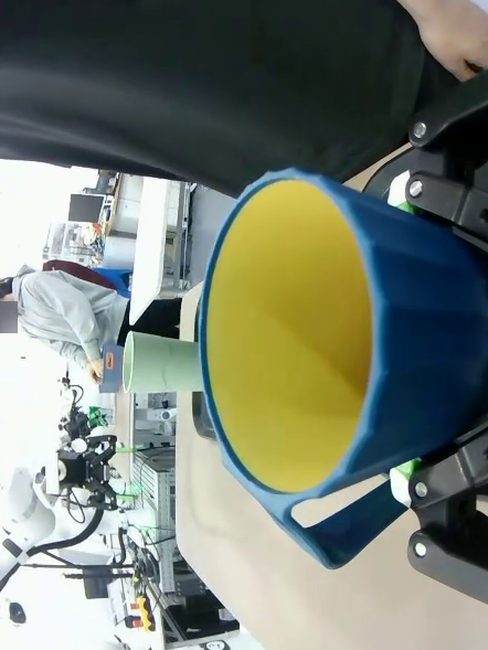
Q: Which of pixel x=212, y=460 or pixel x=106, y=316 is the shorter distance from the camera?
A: pixel x=212, y=460
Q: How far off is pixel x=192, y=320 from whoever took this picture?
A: ~82.1 centimetres
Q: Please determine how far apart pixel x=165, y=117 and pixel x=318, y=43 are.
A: ~16.2 centimetres
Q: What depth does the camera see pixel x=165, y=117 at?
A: ~35.1 centimetres
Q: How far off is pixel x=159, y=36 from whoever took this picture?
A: ~26.5 centimetres
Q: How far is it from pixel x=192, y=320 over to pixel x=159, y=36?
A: ~60.2 centimetres
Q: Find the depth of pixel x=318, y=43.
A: ~28.1 centimetres
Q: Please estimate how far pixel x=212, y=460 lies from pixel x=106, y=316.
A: ~137.7 centimetres
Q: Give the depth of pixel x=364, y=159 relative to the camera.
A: ~38.6 centimetres
